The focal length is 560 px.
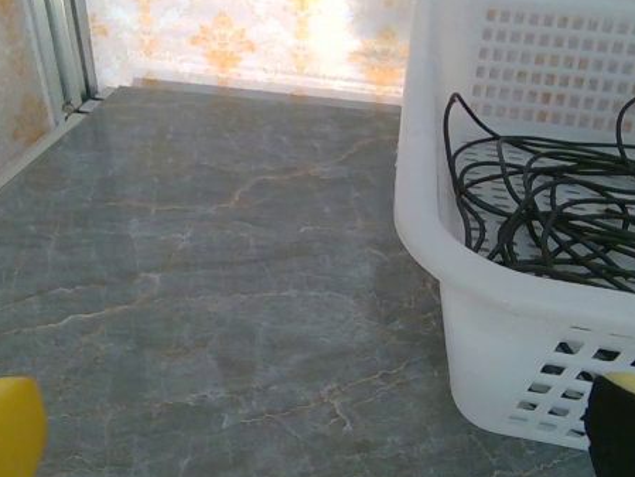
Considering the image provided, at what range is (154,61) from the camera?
50.1 cm

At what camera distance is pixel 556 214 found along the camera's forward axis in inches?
12.57

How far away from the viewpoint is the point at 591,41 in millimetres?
380

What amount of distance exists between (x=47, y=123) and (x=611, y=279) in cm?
47.2

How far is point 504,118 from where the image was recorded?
40.8 centimetres

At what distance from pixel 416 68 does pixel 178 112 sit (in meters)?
0.248

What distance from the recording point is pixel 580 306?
0.137 meters

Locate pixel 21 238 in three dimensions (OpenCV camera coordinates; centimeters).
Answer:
(-16.5, 0.0, 30.5)

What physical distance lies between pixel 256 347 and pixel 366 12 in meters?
0.315

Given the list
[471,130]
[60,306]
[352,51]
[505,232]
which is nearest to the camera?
[60,306]

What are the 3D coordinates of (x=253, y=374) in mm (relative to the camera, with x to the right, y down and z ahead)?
(-27, 58, 242)

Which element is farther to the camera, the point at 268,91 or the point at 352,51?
the point at 268,91

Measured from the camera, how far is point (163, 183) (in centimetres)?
35.8

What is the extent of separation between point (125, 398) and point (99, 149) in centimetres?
22.1

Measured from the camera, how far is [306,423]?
225 millimetres

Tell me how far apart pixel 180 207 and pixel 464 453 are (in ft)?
0.688

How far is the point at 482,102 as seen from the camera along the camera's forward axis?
40.6 cm

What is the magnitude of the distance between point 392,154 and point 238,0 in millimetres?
195

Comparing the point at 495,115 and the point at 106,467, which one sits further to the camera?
the point at 495,115

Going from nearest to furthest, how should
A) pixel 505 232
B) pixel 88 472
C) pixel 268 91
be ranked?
1. pixel 88 472
2. pixel 505 232
3. pixel 268 91

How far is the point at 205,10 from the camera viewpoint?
0.468 m

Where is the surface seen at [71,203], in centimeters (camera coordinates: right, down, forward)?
(-15.0, -2.2, 33.4)

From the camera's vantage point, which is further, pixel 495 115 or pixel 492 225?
pixel 495 115
